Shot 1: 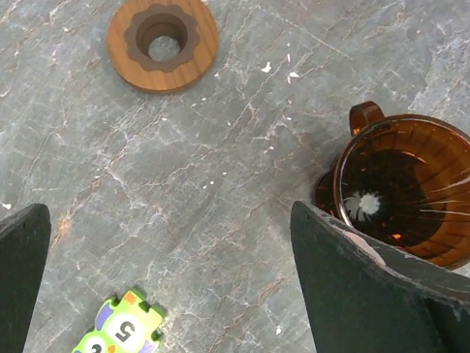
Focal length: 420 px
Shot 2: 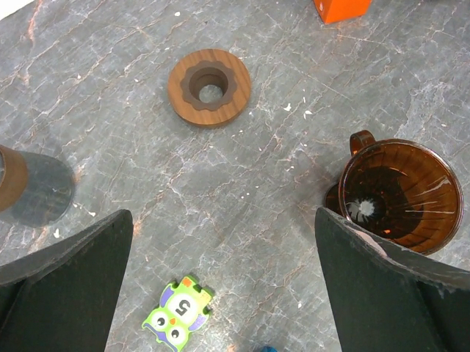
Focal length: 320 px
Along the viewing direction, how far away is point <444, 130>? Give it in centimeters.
37.8 centimeters
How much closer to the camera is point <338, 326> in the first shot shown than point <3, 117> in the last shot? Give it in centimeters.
29.2 centimeters
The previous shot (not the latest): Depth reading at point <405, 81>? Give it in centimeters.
39.7 centimeters
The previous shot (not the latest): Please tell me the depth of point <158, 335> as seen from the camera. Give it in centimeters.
34.3 centimeters
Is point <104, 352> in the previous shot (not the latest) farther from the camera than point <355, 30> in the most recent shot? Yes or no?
no
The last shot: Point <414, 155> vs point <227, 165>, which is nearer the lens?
point <414, 155>
